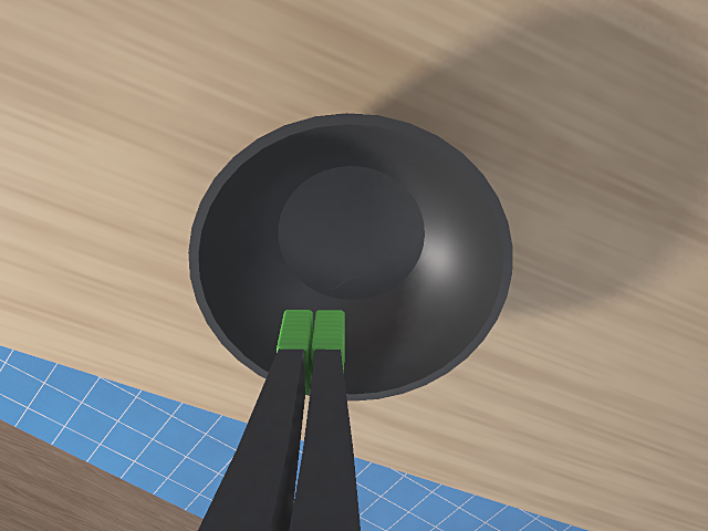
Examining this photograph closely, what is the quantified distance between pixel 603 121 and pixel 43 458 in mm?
1340

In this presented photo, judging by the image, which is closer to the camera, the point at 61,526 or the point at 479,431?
the point at 479,431

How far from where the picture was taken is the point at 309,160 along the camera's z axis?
0.618 ft

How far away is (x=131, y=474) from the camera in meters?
0.266

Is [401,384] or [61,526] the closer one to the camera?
[401,384]

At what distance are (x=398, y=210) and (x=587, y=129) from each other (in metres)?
0.067

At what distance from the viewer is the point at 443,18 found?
0.176 metres

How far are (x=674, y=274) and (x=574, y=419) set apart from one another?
0.074 meters

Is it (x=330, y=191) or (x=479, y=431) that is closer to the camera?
(x=330, y=191)

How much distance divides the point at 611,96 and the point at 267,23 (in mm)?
110

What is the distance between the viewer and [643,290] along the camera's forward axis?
0.219m

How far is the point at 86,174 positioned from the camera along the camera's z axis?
0.199 m

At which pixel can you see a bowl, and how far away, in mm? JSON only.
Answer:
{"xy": [354, 249], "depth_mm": 208}

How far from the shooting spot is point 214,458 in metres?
0.262

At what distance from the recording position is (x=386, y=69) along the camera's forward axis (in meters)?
0.183

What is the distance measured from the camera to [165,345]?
9.13 inches

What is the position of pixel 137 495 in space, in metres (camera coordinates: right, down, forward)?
(-0.468, 0.497, 1.272)

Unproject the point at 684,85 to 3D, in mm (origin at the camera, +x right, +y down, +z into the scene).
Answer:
(104, -57, 185)
